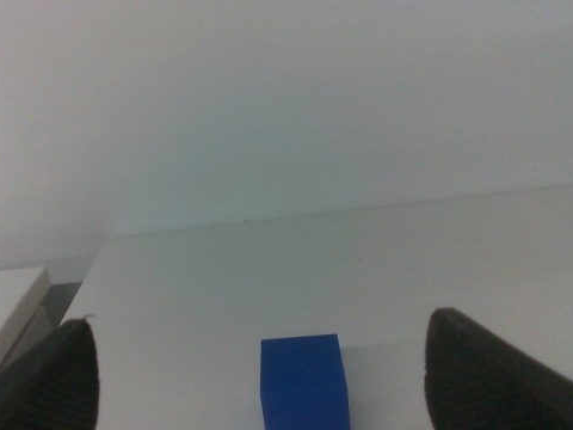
**From the wrist camera view, is the blue cube near x=303, y=382 on the gripper's left side?**
No.

**What's the depth of the blue cube near x=303, y=382 in this frame? A rough figure will do.**
About 32 cm.

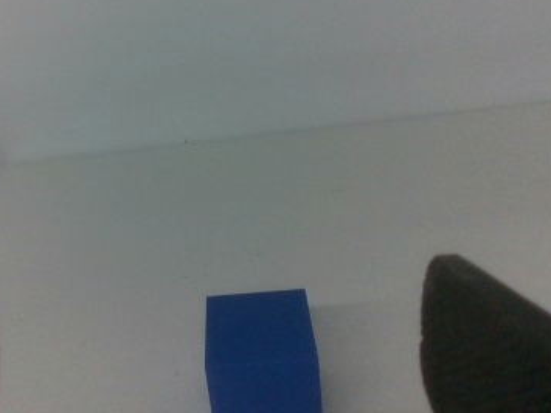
**From the wrist camera view, is the blue cube near x=263, y=359 on the gripper's left side?**
No.

**What's the depth of the blue cube near x=263, y=359 in this frame? A rough figure will do.**
About 31 cm.

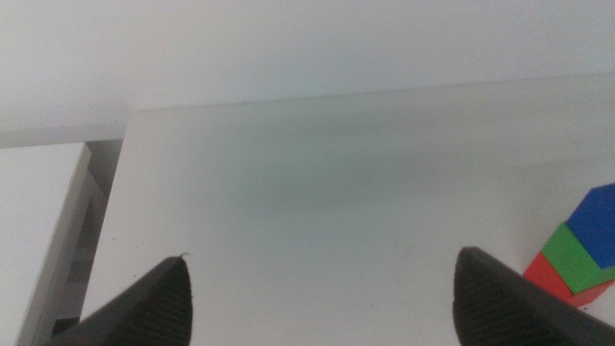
**From the wrist camera view, is the blue cube near x=590, y=222 on the gripper's left side?**
No.

**What's the depth of the green cube near x=569, y=258 in this frame? A rough figure will do.**
About 39 cm.

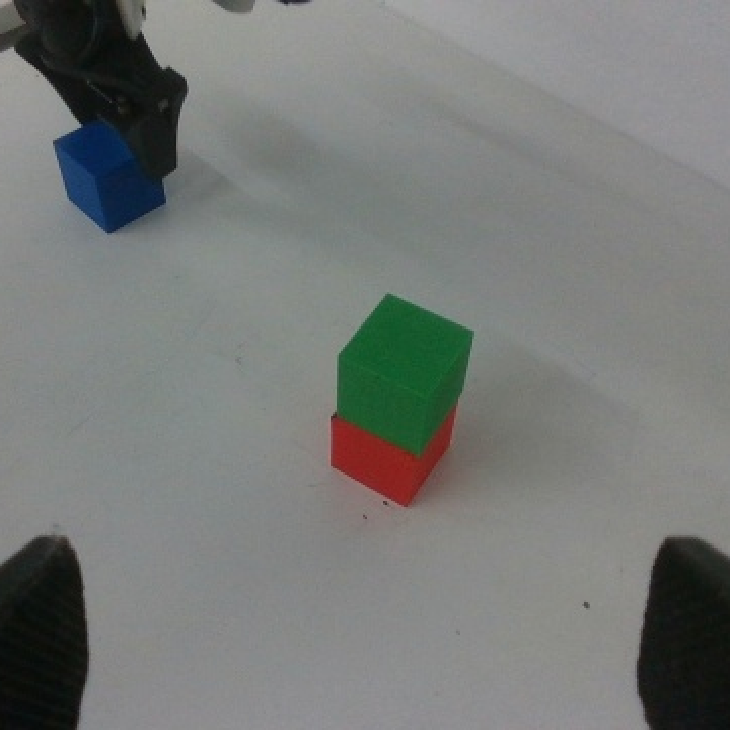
**From the wrist camera view, is the green cube near x=402, y=361 on the gripper's left side?**
No.

**What's the depth of the green cube near x=402, y=361 in this frame? A rough figure will do.**
About 44 cm.

